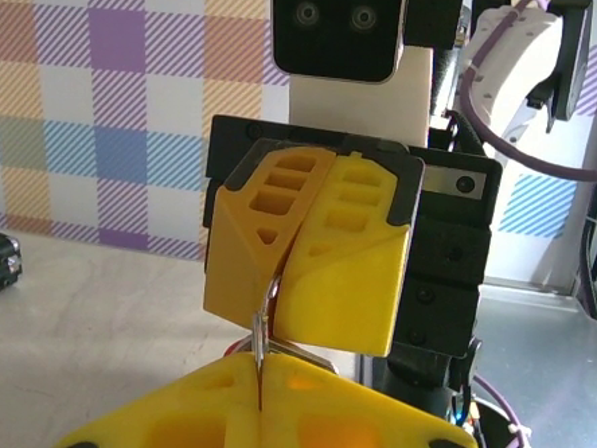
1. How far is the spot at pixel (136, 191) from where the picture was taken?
831 mm.
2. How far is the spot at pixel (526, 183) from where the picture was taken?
741 mm.
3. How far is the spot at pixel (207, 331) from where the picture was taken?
622 mm.
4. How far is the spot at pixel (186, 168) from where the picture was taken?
804 mm.
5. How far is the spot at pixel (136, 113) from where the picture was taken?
778 mm.
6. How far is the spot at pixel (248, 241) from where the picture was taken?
120 mm.
